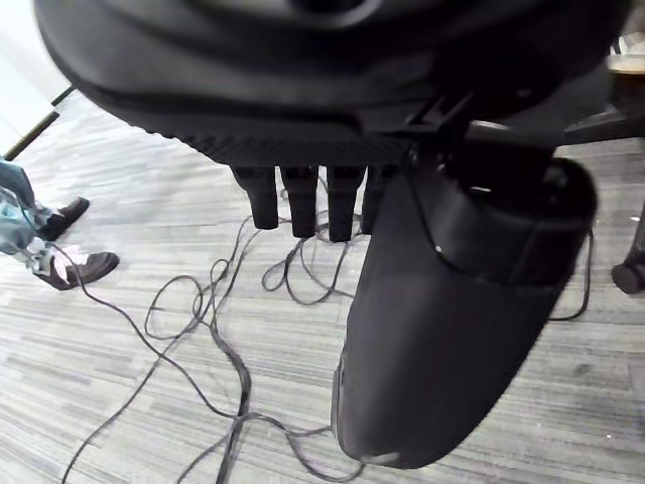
Input: Which has more distance from the camera: the spot at (49, 417) or the spot at (569, 415)?
Output: That would be the spot at (49, 417).
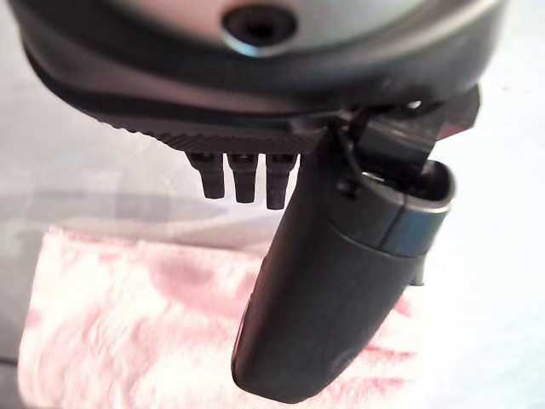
Input: Which has more distance from the camera: the spot at (301, 306) or the spot at (247, 387)?
Output: That would be the spot at (247, 387).
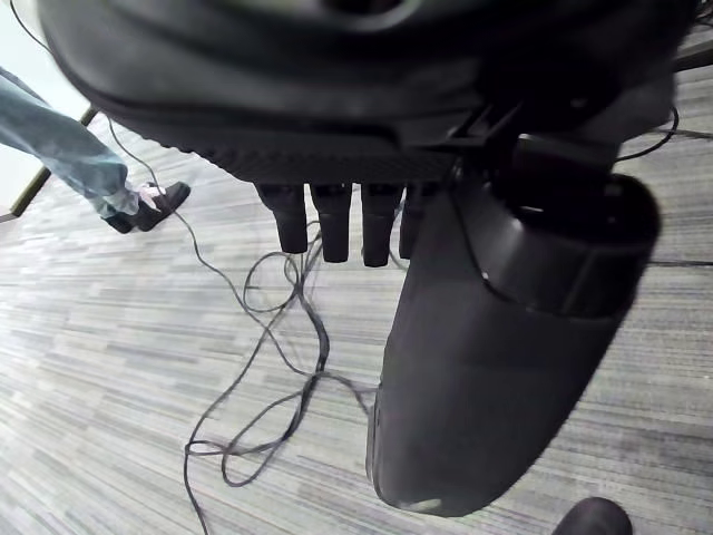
Input: Which has more distance from the camera: the spot at (11, 109) or the spot at (393, 273)?
Output: That would be the spot at (11, 109).
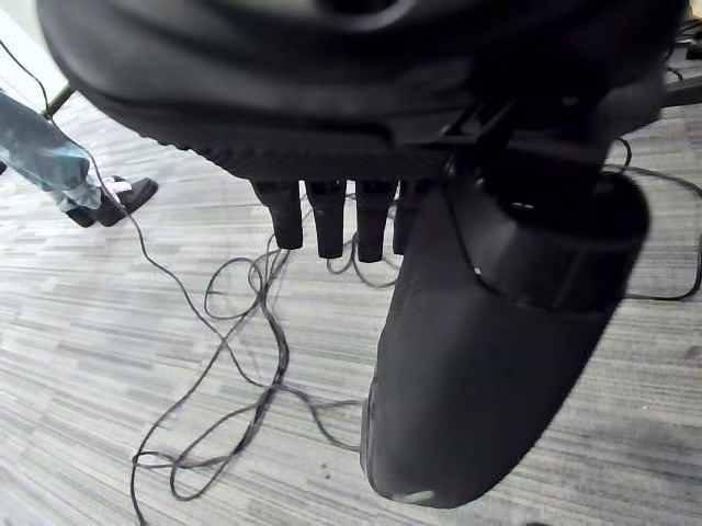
Input: Which has more distance from the camera: the spot at (280, 94) or the spot at (36, 254)?
Output: That would be the spot at (36, 254).
